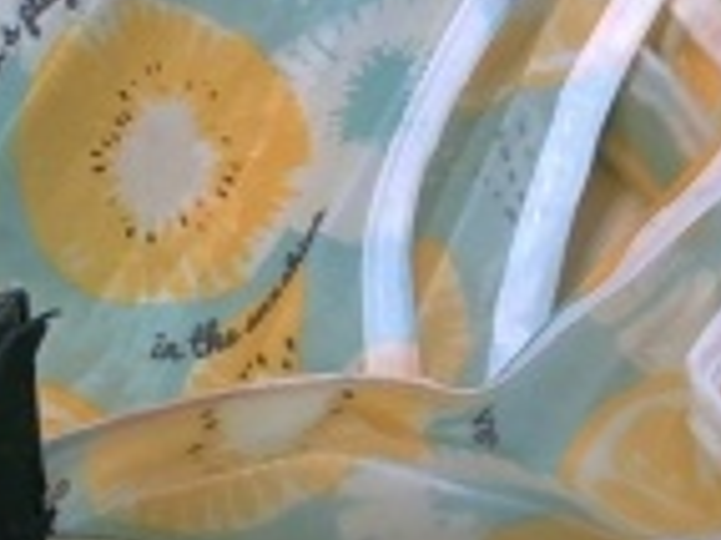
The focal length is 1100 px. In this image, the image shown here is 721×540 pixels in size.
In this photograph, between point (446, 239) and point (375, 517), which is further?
point (446, 239)

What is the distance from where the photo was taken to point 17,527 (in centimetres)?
9.1

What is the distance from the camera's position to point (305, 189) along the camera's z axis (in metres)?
0.17

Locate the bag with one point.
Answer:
(390,451)

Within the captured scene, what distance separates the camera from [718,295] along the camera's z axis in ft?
0.51

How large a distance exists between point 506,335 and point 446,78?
41mm

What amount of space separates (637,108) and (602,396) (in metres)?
0.05

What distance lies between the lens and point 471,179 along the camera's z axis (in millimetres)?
166

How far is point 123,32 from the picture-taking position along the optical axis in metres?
0.17

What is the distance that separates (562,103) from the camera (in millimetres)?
167

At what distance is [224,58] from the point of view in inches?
6.84

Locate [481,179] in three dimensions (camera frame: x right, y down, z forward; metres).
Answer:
(0.018, -0.014, 0.165)

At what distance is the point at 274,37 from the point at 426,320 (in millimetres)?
53

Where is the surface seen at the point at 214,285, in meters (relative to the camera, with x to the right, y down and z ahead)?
(-0.022, 0.002, 0.166)

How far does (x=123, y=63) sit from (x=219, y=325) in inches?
1.72

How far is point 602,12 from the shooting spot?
0.571ft

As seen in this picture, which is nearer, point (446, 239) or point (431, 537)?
point (431, 537)

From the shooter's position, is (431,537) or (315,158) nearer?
(431,537)
